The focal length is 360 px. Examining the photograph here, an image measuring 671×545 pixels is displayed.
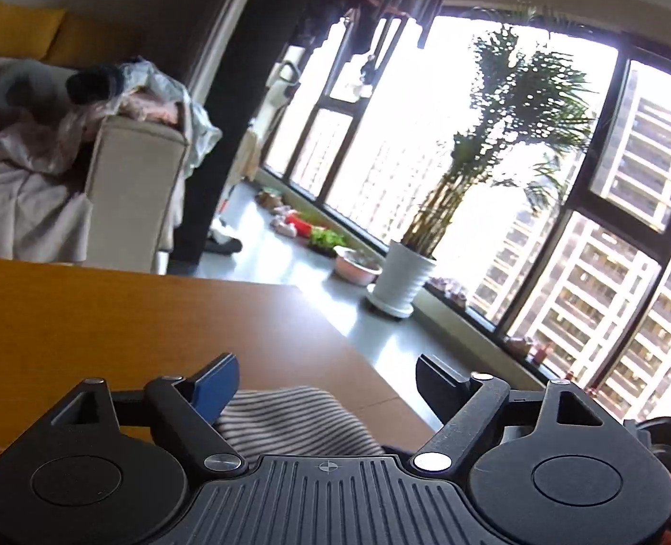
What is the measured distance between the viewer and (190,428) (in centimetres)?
7.3

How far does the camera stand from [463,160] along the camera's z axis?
191.2 cm

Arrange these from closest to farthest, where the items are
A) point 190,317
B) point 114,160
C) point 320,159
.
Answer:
point 190,317 → point 114,160 → point 320,159

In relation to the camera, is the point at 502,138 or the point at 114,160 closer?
the point at 114,160

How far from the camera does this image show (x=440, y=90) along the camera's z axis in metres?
2.329

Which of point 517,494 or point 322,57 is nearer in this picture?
point 517,494

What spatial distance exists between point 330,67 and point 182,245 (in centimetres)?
273.7

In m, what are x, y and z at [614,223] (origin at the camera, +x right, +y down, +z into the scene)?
(1.409, -0.247, 1.380)

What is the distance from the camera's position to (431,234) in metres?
2.009

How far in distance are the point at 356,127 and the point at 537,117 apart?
5.660 ft

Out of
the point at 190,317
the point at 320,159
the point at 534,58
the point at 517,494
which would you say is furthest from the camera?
the point at 320,159

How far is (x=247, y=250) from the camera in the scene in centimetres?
212.0

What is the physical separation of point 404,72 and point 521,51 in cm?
120.9

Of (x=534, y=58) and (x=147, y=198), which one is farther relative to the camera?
(x=534, y=58)

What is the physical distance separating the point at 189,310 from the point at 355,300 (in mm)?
1772

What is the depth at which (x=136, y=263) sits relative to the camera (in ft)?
2.904

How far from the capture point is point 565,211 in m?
1.611

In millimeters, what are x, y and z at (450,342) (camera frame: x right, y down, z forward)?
(696, 422, 2057)

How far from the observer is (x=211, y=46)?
1023 mm

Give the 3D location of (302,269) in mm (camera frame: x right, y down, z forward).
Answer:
(-206, -20, 2236)

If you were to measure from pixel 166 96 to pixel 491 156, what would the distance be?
5.543 ft

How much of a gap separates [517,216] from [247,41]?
1661 mm

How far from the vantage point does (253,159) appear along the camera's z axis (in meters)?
1.794
